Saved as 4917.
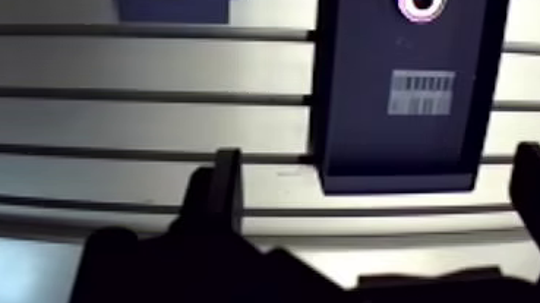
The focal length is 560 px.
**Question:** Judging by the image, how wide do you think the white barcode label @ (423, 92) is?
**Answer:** 35 mm.

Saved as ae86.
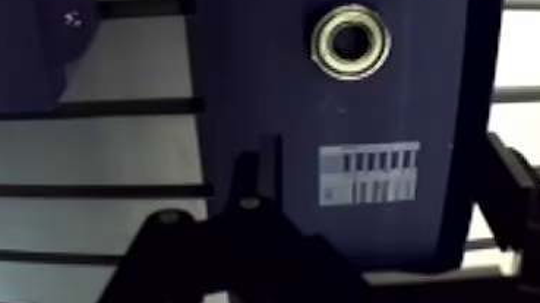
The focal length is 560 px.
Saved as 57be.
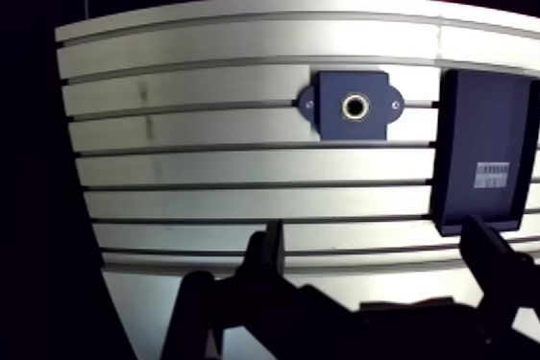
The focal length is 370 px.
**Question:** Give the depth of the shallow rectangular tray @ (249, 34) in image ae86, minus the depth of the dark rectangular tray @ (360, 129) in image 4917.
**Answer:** -181 mm.

